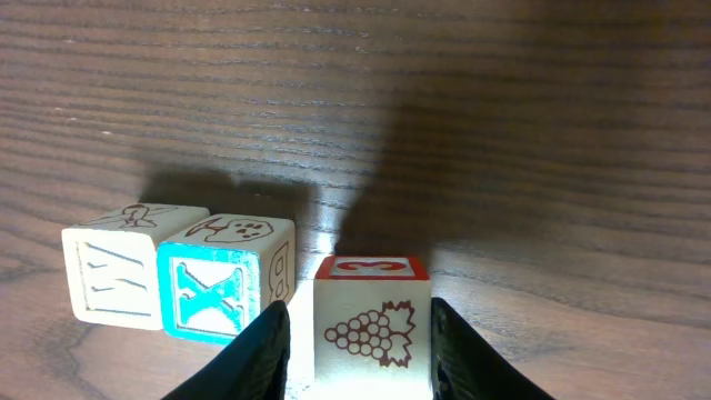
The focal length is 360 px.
Q1. At what distance from the camera does the point at <608, 305> appear?
A. 4.4 inches B. 2.0 inches
A1. A

Q2. What's the distance between the point at <350, 331> and the point at <101, 40>?
A. 0.8 inches B. 4.9 inches C. 2.6 inches D. 1.4 inches
A2. B

Q3. how far away is the point at <350, 331> from the camera in this shot
A. 3.5 inches B. 10.6 inches C. 7.3 inches D. 5.0 inches
A3. A

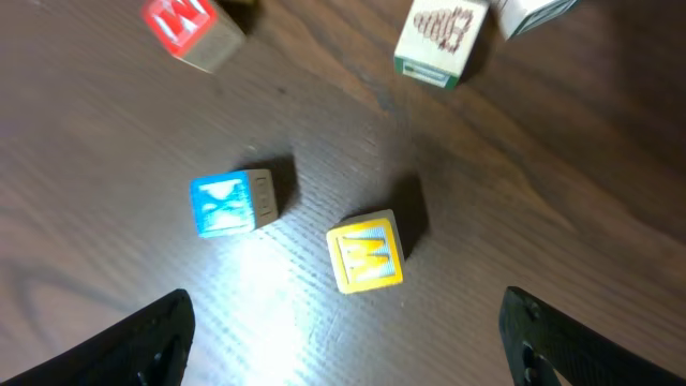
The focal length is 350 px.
Q4. At what distance from the camera does the point at <257, 213> appear?
A. 12.4 inches B. 22.7 inches C. 6.7 inches D. 41.7 inches
A4. C

Q5. What's the distance between the point at <31, 305> and the point at <101, 201>?
A. 3.7 inches B. 1.8 inches C. 0.4 inches D. 0.9 inches
A5. A

Q6. how far away is the point at <511, 240> from the camera in this shot
A. 11.2 inches B. 6.8 inches
A6. B

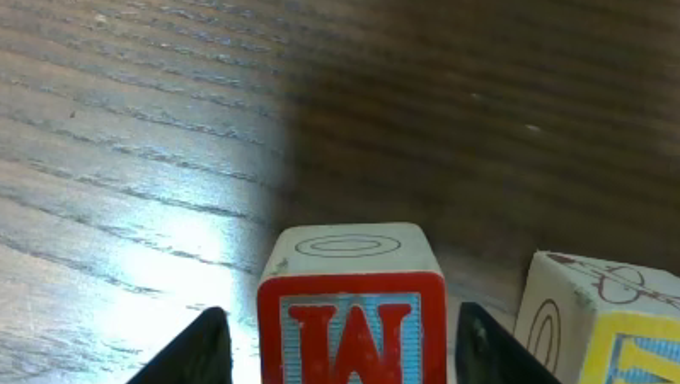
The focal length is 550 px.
Q7. At what distance from the camera does the point at <546, 248> appear?
A. 4.7 inches B. 1.5 inches C. 0.9 inches D. 2.7 inches
A7. A

Q8. What's the distance between the point at <353, 19> and the point at <311, 57>?
A. 1.6 inches B. 0.5 inches C. 0.9 inches
A8. B

Q9. how far away is the point at <60, 357> from the camera in this shot
A. 2.3 inches B. 5.0 inches
A9. B

